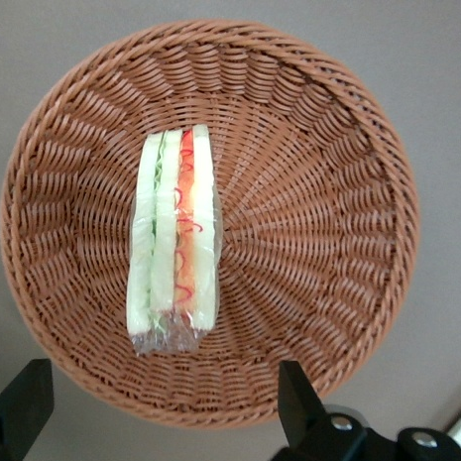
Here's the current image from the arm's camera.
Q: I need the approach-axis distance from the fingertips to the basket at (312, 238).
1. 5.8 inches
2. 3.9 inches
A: 1
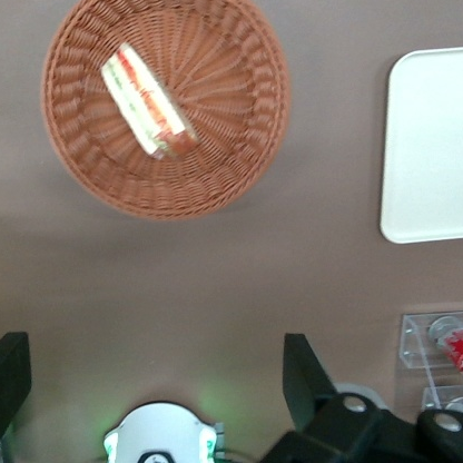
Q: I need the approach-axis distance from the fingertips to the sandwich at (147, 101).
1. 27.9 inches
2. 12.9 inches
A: 2
